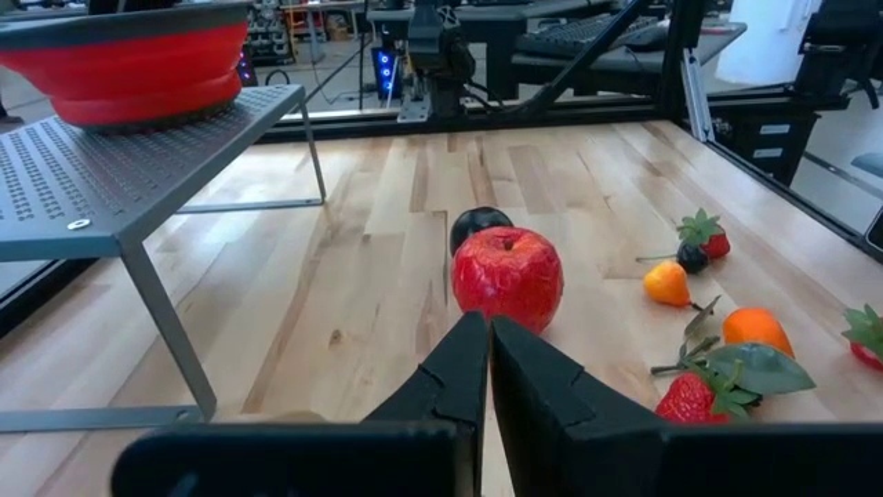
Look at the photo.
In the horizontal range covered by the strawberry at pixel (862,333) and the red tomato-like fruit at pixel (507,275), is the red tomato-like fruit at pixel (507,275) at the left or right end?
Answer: Left
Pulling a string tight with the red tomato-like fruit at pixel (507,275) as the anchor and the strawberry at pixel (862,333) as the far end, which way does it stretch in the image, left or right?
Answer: Right
